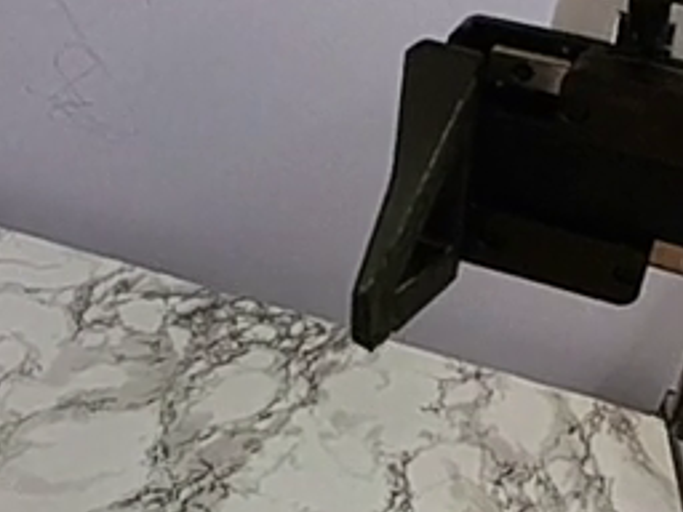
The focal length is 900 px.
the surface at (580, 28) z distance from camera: 9.8 inches
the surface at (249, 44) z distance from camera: 29.1 inches
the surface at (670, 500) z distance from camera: 24.5 inches
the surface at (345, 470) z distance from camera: 22.9 inches
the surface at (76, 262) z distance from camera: 30.1 inches
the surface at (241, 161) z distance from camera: 30.5 inches
